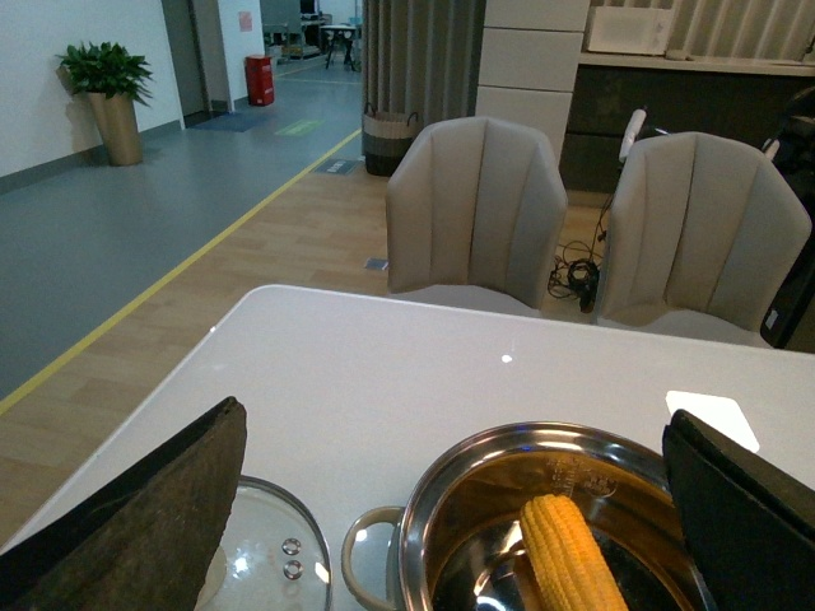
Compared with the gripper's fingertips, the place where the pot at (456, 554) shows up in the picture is lower.
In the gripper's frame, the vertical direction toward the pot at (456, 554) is down.
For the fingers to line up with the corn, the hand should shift 0.11 metres to the right.
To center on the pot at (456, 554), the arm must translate right.
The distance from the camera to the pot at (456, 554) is 0.38 metres.
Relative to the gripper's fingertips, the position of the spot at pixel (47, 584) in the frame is lower.
